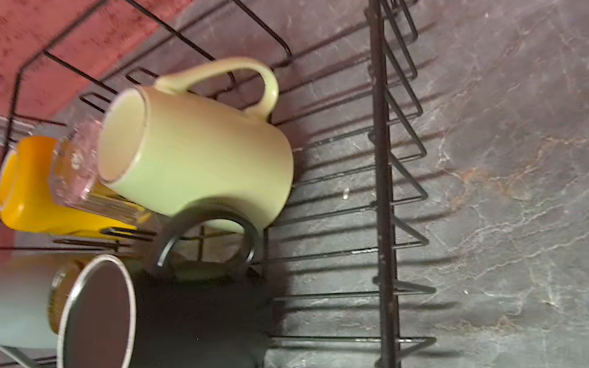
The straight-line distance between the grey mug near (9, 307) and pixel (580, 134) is 0.420 m.
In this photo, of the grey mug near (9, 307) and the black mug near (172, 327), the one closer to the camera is the black mug.
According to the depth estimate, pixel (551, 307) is 0.192 m from the camera.
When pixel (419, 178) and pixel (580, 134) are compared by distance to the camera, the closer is pixel (580, 134).
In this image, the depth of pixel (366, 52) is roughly 0.318 m.
